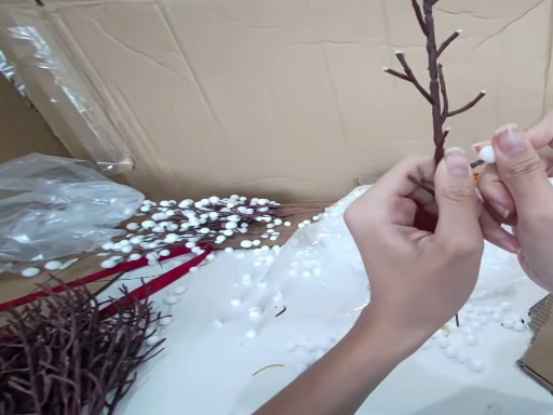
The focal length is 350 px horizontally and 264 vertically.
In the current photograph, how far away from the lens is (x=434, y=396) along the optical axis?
0.914 ft

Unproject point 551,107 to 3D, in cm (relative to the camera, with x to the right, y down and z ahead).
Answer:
(43.0, -22.4, 45.0)

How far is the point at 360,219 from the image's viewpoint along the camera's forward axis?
14.0 centimetres

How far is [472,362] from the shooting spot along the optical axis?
290 mm

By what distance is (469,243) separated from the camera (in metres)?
0.121

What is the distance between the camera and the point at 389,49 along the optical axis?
503 mm

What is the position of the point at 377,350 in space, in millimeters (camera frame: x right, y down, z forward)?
(41, 83, 151)

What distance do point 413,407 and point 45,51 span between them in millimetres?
748

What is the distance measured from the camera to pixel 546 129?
119 mm

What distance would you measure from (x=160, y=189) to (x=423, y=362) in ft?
2.098

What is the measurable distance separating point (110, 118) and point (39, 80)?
9.4 centimetres

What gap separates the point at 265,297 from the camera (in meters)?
0.479

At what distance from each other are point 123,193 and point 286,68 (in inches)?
13.92

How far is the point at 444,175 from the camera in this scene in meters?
0.133

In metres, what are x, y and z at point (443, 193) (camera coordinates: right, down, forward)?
(0.064, -0.007, 0.130)

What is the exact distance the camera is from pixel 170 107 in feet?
2.252
